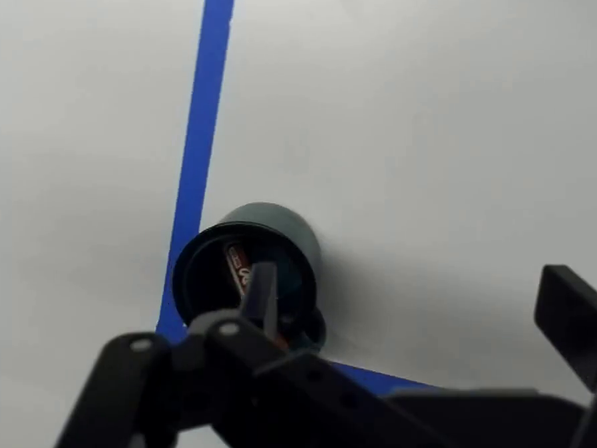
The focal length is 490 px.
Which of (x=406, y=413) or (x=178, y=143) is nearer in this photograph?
(x=406, y=413)

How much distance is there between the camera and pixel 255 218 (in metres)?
0.353

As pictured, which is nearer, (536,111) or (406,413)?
(406,413)

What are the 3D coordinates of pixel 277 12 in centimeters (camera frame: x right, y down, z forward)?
(-1.6, -16.5, 38.3)

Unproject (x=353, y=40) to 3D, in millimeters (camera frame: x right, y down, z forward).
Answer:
(43, -143, 382)

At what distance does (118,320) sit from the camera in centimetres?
46.4

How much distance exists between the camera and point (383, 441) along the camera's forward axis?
72 millimetres

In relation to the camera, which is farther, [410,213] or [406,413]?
[410,213]

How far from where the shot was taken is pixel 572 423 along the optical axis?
0.086 meters

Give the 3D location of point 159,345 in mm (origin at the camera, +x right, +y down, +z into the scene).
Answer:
(-31, 27, 108)

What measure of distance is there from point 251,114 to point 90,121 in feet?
0.455

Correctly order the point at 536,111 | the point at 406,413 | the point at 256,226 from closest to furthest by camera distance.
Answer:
the point at 406,413 < the point at 256,226 < the point at 536,111

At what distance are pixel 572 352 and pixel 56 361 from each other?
477 millimetres

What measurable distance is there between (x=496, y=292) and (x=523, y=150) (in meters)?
0.123

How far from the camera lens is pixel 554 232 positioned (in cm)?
40.0

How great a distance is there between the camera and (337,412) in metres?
0.082

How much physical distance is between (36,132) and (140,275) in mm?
150

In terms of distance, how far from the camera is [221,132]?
41.0 cm

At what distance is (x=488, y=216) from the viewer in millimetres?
403

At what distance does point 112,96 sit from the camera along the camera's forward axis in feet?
1.355

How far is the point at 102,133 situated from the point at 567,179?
15.25 inches

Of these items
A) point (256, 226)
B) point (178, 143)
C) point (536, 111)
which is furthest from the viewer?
point (178, 143)

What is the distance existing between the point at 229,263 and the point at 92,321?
172 mm
